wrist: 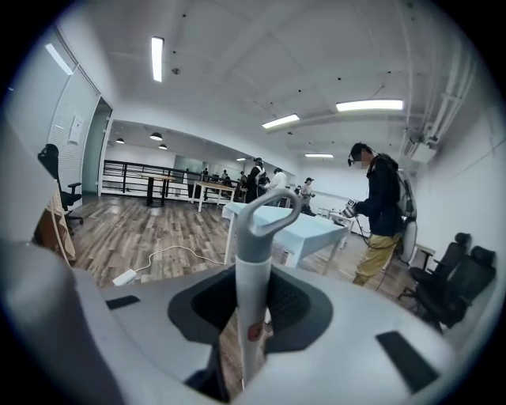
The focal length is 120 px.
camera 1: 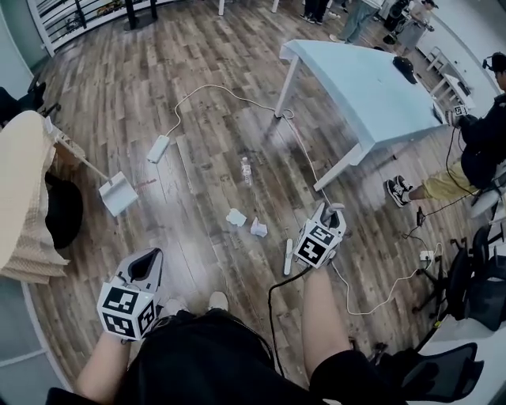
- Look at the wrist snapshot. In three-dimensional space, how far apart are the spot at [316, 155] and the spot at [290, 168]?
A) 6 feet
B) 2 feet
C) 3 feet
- A
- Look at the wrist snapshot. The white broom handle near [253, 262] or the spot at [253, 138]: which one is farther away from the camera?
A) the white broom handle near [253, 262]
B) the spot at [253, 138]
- B
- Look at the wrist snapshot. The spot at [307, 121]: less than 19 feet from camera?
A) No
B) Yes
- B
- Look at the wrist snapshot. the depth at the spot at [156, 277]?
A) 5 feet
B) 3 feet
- B
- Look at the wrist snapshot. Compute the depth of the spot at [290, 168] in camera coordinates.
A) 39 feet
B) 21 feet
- B
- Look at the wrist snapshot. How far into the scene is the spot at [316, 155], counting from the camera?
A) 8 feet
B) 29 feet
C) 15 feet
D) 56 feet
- C
